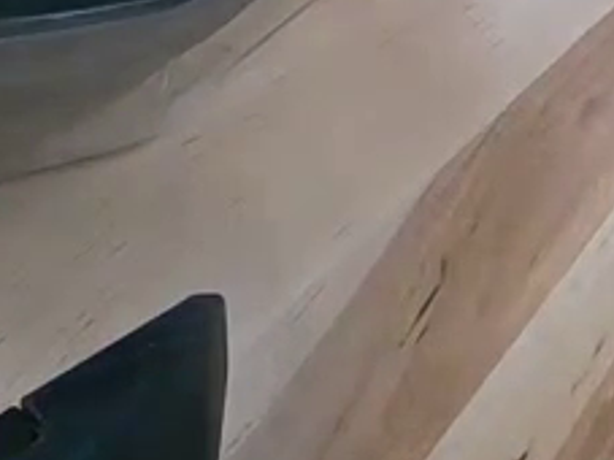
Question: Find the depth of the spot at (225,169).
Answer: about 0.190 meters

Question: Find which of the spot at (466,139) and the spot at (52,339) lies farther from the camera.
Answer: the spot at (466,139)

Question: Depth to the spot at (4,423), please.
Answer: about 0.074 meters

